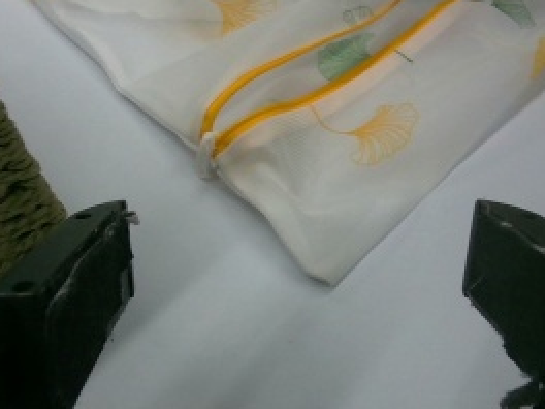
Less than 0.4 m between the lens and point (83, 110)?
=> yep
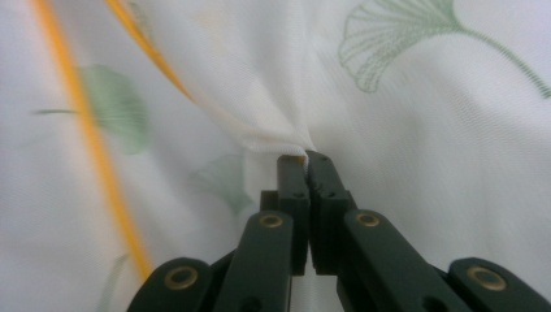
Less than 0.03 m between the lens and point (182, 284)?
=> nope
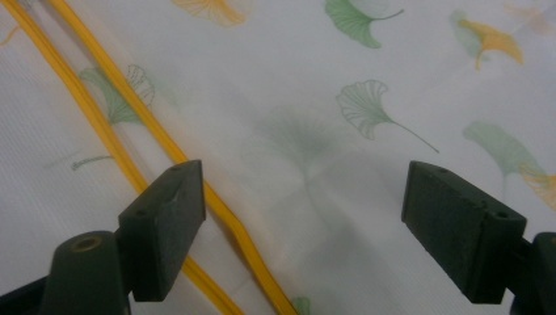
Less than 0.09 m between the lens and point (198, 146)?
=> nope
